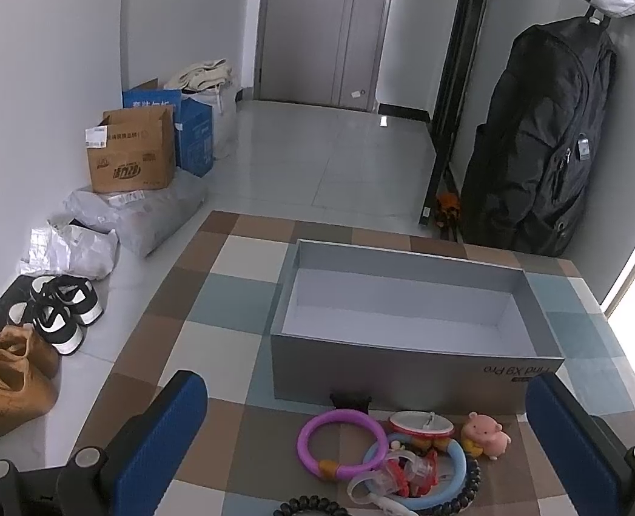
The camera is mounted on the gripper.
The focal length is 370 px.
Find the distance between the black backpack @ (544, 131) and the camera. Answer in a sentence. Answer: Along the camera's viewing axis, the black backpack @ (544, 131) is 44.3 centimeters out.
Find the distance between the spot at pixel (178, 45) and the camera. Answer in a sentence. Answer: Along the camera's viewing axis, the spot at pixel (178, 45) is 144.3 centimeters out.
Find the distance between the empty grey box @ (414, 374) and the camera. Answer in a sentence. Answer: Along the camera's viewing axis, the empty grey box @ (414, 374) is 20.5 centimeters out.
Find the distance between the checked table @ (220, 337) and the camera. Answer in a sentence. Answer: Along the camera's viewing axis, the checked table @ (220, 337) is 27.2 centimeters out.
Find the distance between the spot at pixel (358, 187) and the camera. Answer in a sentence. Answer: Along the camera's viewing axis, the spot at pixel (358, 187) is 145.9 centimeters out.
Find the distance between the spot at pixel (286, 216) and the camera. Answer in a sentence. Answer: Along the camera's viewing axis, the spot at pixel (286, 216) is 124.1 centimeters out.
